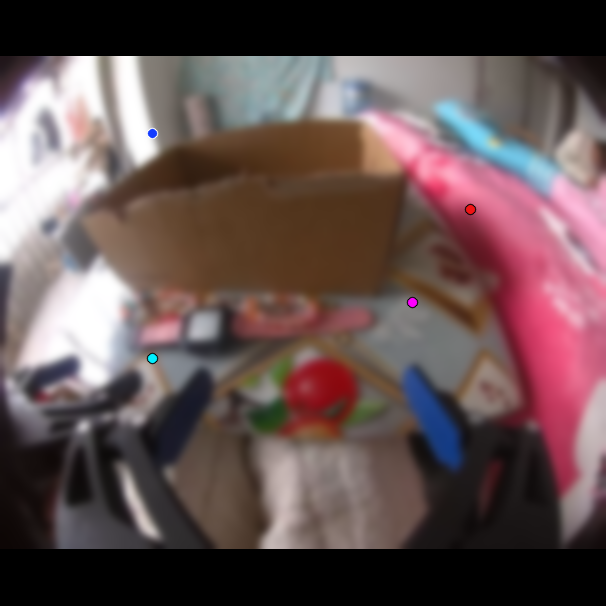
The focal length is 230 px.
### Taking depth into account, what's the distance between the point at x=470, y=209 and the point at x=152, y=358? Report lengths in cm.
41.7

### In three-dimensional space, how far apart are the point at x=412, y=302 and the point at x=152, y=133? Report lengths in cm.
197.9

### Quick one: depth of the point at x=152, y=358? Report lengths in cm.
16.5

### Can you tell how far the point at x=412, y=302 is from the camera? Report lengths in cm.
18.5

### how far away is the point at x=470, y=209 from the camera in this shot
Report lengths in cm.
25.1

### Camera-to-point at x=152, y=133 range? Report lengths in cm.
106.0

